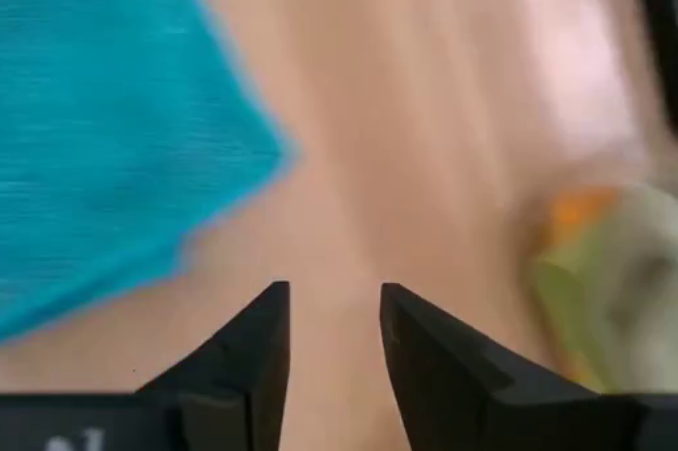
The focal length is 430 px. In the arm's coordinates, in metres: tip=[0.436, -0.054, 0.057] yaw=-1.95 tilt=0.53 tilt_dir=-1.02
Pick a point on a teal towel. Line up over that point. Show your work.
Teal towel: pixel (80, 135)
Going straight down, the gripper lands at: (273, 281)
Offset right in the picture ≈ -0.071 m
Offset up in the picture ≈ 0.052 m
Picture right, in the arm's axes = (cos(yaw), sin(yaw)) = (cos(-1.95), sin(-1.95)) = (-0.370, -0.929)
Picture up, in the arm's axes = (-sin(yaw), cos(yaw)) = (0.929, -0.370)
Move = offset right × picture right + offset up × picture up = -0.071 × (-0.370, -0.929) + 0.052 × (0.929, -0.370) = (0.075, 0.047) m
Target = tip + move = (0.436, -0.054) + (0.075, 0.047) = (0.511, -0.007) m
Distance to move = √(0.075² + 0.047²) = 0.089 m
Lined up before moving (within 0.02 m)? 0.089 ≥ 0.02, so no
